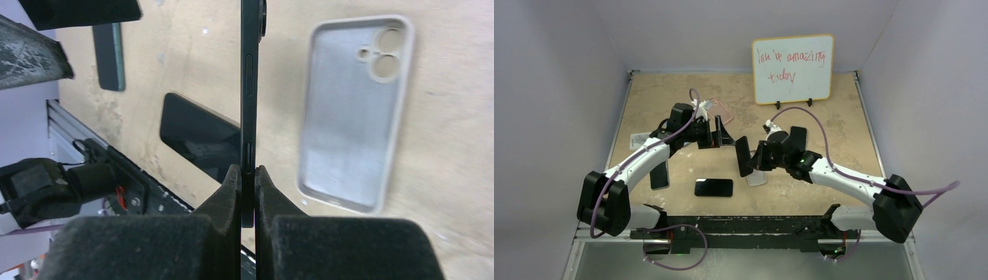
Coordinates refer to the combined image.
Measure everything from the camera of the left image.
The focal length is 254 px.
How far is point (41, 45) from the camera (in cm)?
8.9
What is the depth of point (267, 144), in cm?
26.0
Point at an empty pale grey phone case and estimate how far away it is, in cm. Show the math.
Location: (350, 111)
Endpoints: (344, 208), (364, 17)
Size in the image = sqrt((364 - 344)^2 + (208 - 17)^2) = 192 px
True size: about 15.7 cm
Distance = focal length * true size / size in the image = 254 * 15.7 / 192 = 20.8 cm
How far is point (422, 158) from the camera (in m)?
0.185
